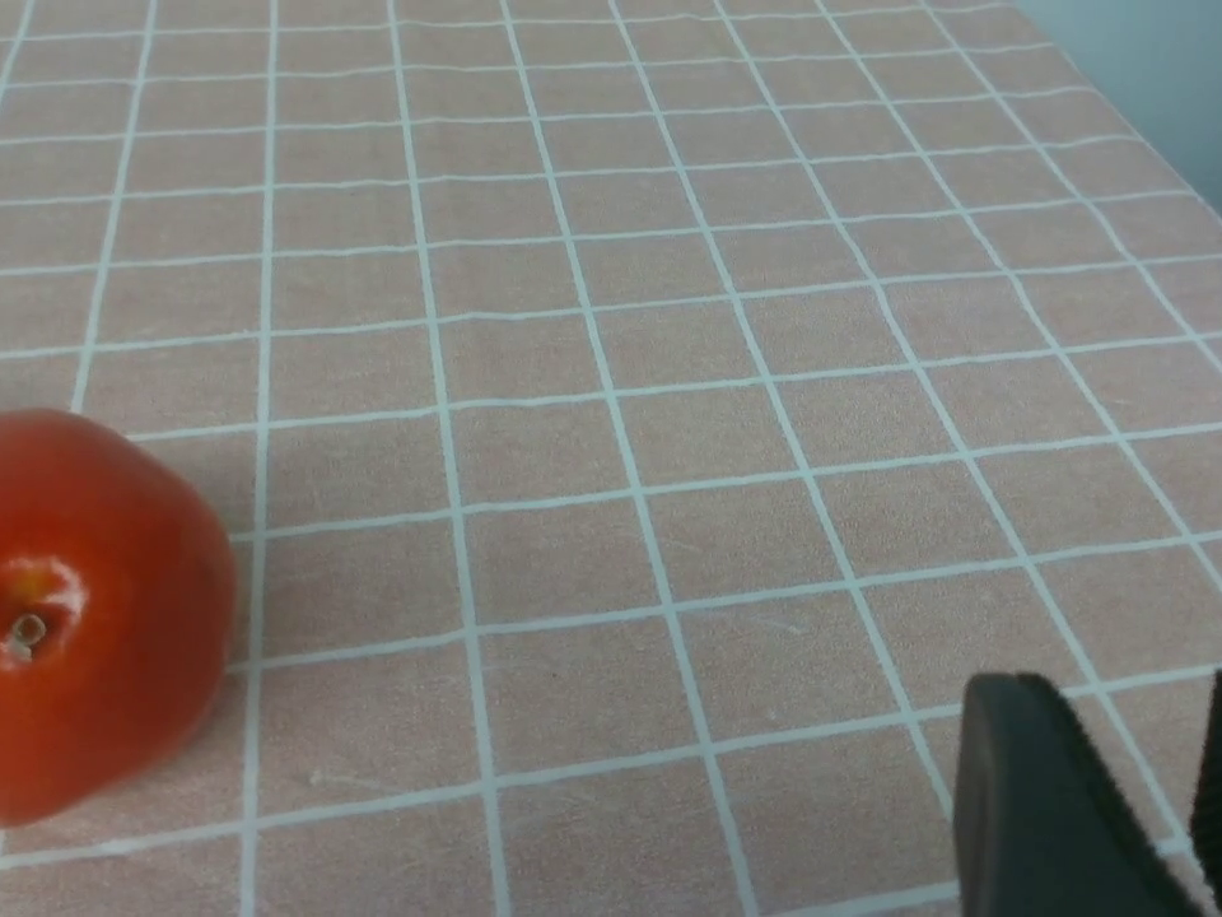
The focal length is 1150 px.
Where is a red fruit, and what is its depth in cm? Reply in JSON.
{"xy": [32, 558], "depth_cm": 18.4}
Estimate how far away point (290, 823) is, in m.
0.226
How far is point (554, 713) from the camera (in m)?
0.246
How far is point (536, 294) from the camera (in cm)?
34.6
